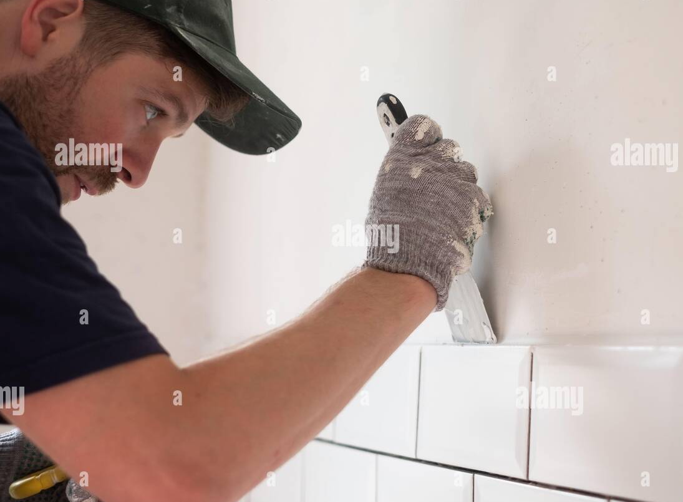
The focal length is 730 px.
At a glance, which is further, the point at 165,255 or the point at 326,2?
the point at 165,255

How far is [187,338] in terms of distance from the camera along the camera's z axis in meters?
1.54

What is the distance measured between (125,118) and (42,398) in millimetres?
353

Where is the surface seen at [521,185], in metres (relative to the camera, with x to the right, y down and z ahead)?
(0.19, -0.07, 0.78)

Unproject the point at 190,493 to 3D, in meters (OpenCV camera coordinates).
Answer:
(-0.09, 0.15, 0.46)

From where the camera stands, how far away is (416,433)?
2.91ft

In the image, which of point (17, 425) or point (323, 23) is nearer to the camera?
point (17, 425)

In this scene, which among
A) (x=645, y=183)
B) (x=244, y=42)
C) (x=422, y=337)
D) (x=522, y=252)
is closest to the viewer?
(x=645, y=183)

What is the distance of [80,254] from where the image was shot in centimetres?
49

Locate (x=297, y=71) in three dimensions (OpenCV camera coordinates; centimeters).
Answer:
(-8, -31, 125)

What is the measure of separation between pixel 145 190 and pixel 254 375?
109cm

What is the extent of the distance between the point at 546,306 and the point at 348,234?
0.38 metres

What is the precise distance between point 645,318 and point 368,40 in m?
0.60

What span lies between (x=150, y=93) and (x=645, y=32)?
468mm

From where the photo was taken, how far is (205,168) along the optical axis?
1.60 m

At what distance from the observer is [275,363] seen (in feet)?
1.76

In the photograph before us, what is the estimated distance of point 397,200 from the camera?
2.40 feet

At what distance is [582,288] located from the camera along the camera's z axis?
2.29ft

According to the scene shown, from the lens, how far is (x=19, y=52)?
2.21ft

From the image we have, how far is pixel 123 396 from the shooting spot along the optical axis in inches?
17.7

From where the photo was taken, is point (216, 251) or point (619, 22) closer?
point (619, 22)

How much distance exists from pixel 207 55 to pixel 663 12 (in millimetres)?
415

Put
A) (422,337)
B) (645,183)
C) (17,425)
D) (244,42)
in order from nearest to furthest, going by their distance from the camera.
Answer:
(17,425)
(645,183)
(422,337)
(244,42)
